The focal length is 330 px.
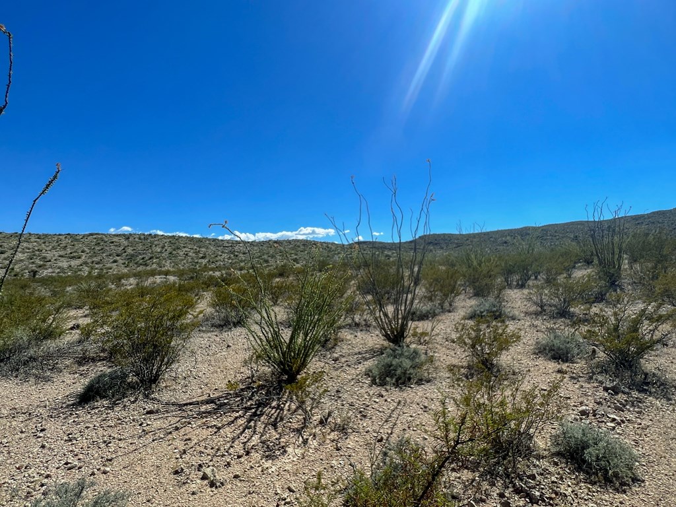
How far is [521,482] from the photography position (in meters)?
2.63

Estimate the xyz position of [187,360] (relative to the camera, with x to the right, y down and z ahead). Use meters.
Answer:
(-2.55, 1.81, 5.61)

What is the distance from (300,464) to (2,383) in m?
4.88

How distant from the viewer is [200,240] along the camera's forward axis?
3266 cm

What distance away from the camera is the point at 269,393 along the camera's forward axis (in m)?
4.38

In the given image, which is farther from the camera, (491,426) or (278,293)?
(278,293)

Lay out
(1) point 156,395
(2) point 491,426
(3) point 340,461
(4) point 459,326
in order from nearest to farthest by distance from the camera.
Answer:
(2) point 491,426 < (3) point 340,461 < (1) point 156,395 < (4) point 459,326

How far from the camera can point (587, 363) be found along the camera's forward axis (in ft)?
15.7

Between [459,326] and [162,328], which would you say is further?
[459,326]

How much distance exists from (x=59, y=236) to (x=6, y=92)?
34.9 m

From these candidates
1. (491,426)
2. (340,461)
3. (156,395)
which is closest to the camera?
(491,426)

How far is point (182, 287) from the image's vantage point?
36.2 ft

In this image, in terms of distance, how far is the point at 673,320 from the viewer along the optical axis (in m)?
5.17

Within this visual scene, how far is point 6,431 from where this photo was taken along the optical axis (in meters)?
3.61

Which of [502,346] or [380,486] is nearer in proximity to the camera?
[380,486]

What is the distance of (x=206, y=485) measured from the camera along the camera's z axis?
275 centimetres

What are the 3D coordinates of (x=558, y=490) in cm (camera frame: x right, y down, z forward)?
(168, 181, 254)

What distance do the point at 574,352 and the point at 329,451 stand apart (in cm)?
418

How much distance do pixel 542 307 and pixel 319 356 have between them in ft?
19.5

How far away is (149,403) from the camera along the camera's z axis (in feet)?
13.7

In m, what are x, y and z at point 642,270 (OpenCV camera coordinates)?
(9.08, 0.52, 9.92)

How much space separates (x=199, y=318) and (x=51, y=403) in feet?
12.7

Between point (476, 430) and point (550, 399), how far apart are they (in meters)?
1.75
